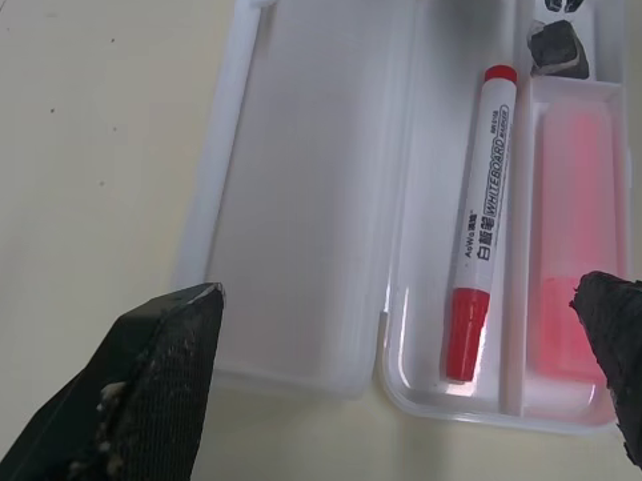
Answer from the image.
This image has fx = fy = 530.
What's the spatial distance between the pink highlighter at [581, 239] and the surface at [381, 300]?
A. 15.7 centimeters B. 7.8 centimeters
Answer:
B
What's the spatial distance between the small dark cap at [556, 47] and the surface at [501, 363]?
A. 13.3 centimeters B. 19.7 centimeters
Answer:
A
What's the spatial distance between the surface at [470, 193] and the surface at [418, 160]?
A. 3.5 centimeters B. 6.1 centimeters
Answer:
A
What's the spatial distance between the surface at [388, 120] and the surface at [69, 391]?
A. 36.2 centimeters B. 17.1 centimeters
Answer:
B
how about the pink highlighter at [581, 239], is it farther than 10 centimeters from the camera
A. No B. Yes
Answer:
B
